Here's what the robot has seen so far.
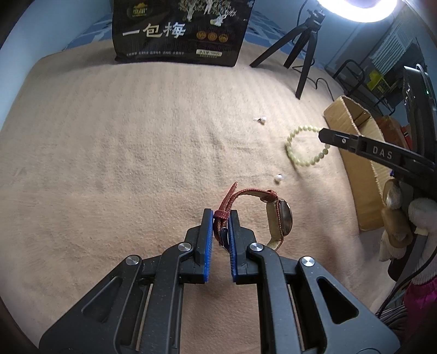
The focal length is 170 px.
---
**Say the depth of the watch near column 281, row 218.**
It's roughly 117 mm from the lens.

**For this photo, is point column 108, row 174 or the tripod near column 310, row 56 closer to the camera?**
It looks like point column 108, row 174 is nearer.

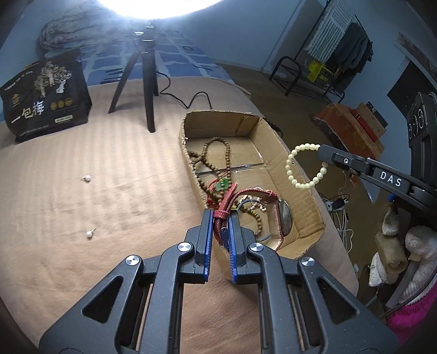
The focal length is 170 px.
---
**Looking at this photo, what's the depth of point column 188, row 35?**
The depth is 1151 mm.

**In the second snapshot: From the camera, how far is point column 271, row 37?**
I'd say 1407 mm.

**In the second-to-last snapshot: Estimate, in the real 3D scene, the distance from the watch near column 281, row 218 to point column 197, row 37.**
Best guess: 301 mm.

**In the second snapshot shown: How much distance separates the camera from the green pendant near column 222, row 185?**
About 269 mm.

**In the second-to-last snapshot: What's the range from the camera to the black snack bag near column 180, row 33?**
Depth: 211 mm.

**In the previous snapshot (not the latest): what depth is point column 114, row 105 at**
It's 184 mm away.

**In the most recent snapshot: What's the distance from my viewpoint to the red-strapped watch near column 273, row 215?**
It's roughly 124 mm from the lens.

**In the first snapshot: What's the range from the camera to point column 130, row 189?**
It's about 151 mm away.

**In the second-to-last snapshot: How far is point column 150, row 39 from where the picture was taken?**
About 208 mm.

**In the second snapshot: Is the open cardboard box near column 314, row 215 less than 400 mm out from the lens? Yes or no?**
yes

